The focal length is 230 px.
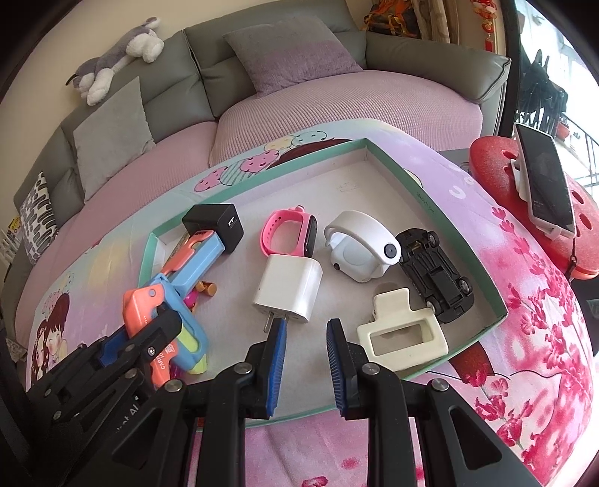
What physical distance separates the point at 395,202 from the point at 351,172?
0.07 metres

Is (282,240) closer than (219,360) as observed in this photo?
No

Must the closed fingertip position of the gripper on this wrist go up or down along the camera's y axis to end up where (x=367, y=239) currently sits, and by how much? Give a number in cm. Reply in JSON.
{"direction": "up", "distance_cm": 5.2}

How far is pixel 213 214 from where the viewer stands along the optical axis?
19.6 cm

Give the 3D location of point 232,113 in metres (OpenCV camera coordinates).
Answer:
(-0.228, -0.482, 0.595)

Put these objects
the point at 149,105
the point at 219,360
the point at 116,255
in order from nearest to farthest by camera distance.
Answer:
the point at 219,360 < the point at 116,255 < the point at 149,105

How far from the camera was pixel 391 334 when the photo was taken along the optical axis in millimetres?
147

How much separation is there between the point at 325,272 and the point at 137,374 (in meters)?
0.15

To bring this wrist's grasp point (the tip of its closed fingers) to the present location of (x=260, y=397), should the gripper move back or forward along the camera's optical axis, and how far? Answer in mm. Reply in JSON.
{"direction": "back", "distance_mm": 61}

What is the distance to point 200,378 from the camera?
160mm

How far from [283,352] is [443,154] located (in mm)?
678

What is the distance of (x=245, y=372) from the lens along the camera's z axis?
7.6 centimetres

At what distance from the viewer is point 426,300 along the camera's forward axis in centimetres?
13.1

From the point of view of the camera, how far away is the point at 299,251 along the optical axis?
0.585ft

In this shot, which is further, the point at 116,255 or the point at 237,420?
the point at 116,255

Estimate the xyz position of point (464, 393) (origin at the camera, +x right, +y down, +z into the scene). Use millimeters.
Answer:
(107, 86, 109)

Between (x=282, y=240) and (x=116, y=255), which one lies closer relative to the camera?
(x=282, y=240)

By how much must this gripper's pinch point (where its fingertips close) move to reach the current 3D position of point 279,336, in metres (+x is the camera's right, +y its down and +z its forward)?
(-0.012, -0.004, -0.027)

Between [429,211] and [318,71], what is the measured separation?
75.1cm

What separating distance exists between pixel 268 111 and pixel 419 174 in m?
0.42

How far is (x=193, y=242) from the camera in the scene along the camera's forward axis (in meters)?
0.19

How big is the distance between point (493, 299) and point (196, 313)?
24.4 centimetres

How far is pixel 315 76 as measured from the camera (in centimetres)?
59.9

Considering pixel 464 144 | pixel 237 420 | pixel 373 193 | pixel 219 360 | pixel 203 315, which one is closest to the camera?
pixel 237 420

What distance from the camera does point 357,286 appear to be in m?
0.17

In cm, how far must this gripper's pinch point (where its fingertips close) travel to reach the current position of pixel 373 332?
4.1

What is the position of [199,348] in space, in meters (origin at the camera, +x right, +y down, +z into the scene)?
(-0.079, 0.064, 0.155)
